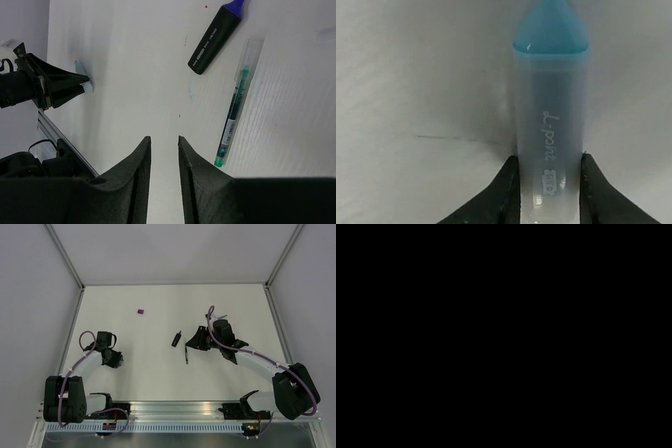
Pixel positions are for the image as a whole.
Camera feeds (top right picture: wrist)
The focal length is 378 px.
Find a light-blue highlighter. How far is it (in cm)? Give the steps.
Pixel: (548, 122)
Edges: (515, 92), (585, 92)
Span in the image = 585 - 515 = 70 px
True span ≈ 2.3 cm
Distance from the camera = focal length * true span / span in the image = 378 * 2.3 / 70 = 12.4 cm
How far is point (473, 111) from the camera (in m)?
0.134
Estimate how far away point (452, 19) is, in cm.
11.2
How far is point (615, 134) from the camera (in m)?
0.161
